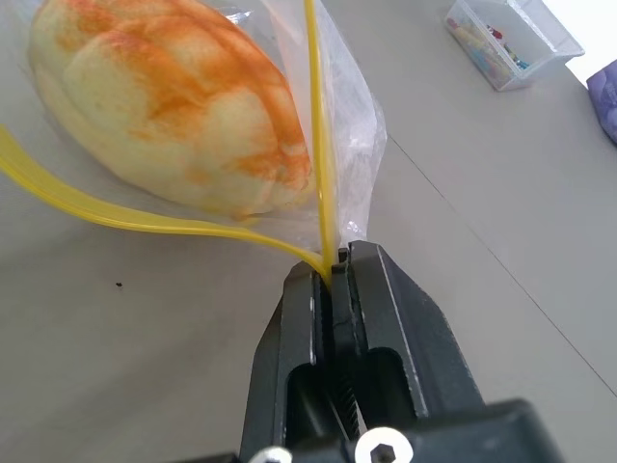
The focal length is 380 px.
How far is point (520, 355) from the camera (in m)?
0.176
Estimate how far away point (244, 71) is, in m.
0.104
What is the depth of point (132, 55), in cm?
9.3
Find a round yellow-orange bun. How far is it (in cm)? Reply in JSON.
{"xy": [159, 86], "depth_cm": 9.2}
